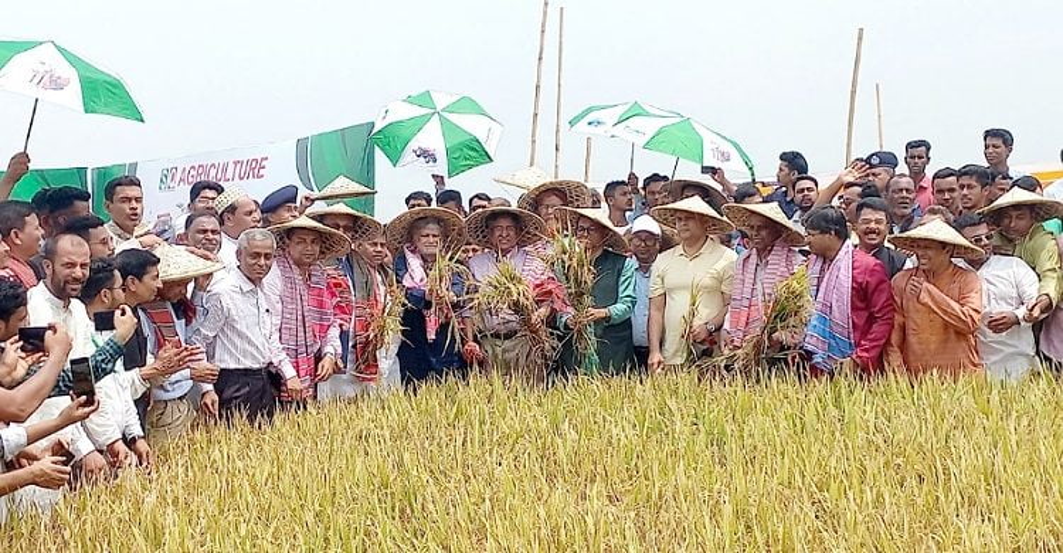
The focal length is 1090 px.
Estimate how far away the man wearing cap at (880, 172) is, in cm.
660.4
